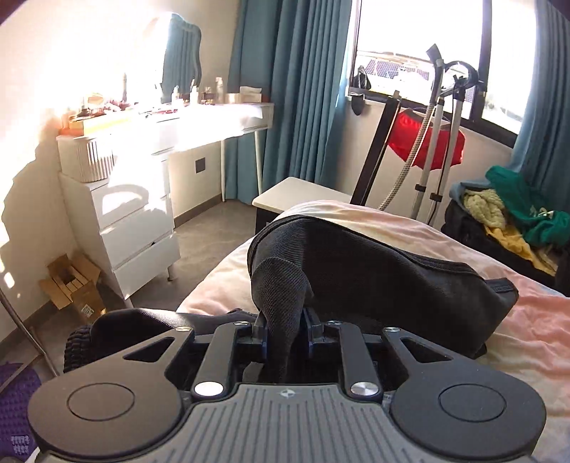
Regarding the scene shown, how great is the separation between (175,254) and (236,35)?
1.509m

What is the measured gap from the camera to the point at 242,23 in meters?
1.303

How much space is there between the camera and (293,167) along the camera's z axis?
1.722m

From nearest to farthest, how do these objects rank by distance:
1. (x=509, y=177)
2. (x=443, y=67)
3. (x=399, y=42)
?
(x=443, y=67), (x=509, y=177), (x=399, y=42)

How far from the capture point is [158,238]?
104.2 cm

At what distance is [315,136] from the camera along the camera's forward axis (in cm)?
154.3

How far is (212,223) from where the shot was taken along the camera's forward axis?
1732 mm

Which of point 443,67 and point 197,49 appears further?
point 197,49

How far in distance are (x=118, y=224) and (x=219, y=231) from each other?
0.854 meters

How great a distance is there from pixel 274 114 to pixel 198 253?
0.999 metres

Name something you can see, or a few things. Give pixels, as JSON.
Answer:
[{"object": "black garment", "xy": [374, 274]}]

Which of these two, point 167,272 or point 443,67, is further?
point 167,272

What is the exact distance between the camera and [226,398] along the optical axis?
5.8 cm

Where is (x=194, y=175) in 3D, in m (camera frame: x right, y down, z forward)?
(-0.633, -0.496, 1.655)

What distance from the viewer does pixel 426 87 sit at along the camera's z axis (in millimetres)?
1313

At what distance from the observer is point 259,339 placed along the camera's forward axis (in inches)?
3.76

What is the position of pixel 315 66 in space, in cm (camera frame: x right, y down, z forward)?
(15.5, -109.5, 131.8)

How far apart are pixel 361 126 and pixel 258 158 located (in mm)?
697
